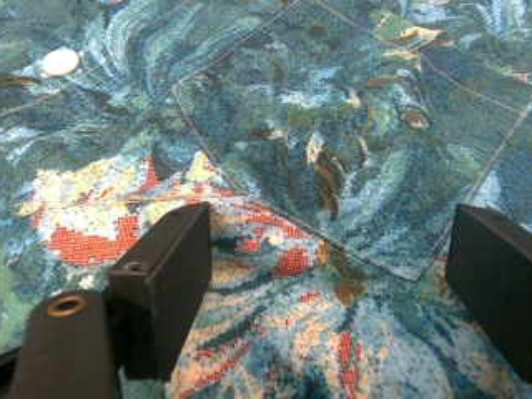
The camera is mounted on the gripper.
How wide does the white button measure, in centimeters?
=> 1.4 cm.
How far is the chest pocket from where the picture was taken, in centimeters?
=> 12.0 cm.
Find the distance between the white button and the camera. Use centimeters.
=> 13.6 cm.
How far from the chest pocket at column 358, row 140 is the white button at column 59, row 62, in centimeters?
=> 11.6 cm.
